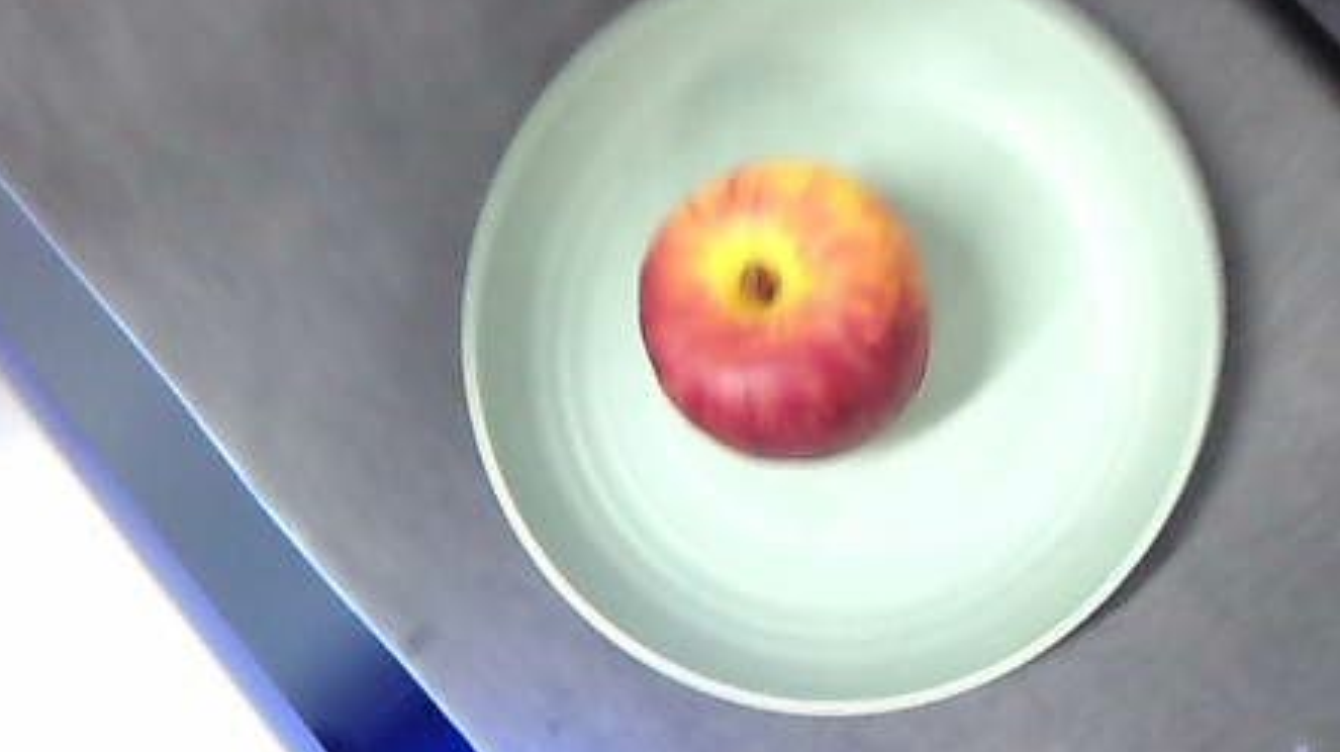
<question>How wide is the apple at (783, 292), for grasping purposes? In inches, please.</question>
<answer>2.7</answer>
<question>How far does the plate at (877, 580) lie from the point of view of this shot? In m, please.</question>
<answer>0.376</answer>
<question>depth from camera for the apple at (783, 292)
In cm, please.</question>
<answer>31.4</answer>
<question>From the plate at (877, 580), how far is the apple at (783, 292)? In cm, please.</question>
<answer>9.4</answer>
